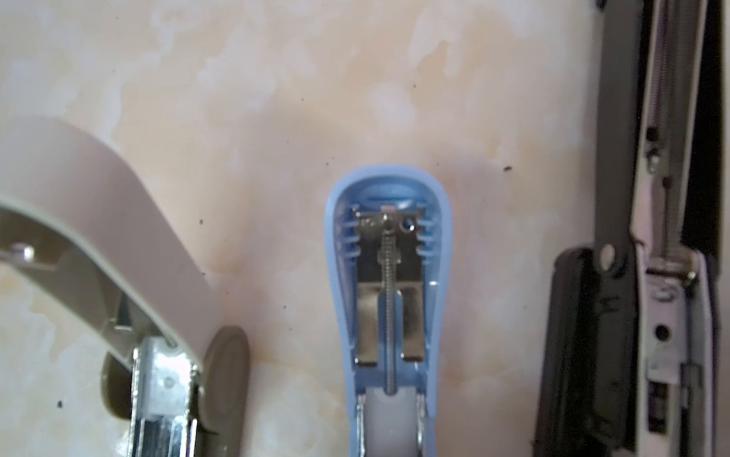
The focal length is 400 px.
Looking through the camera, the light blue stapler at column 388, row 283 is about 10.0 centimeters away.
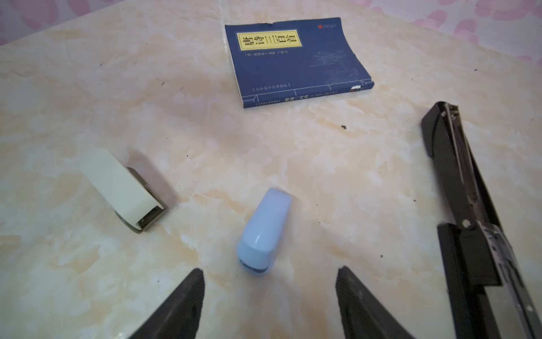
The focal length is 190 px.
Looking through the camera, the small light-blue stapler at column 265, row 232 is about 12.7 centimeters away.
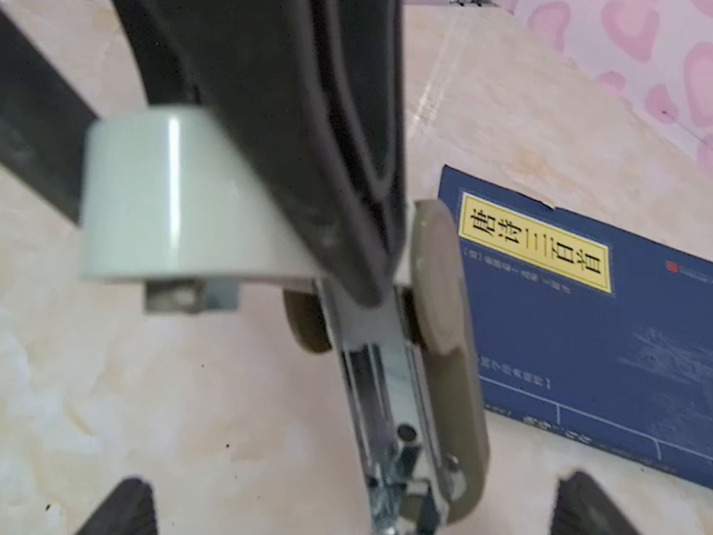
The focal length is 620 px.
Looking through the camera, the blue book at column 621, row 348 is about 33.5 centimeters away.
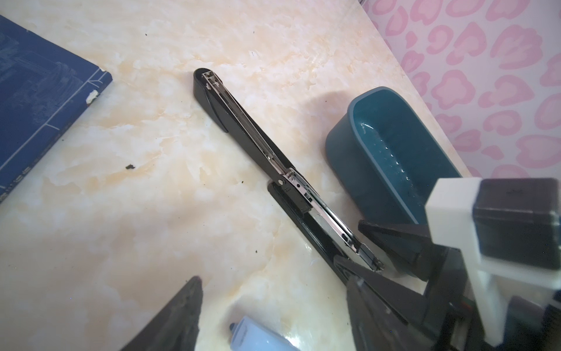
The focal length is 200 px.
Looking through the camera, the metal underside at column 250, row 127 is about 21.1 centimeters away.
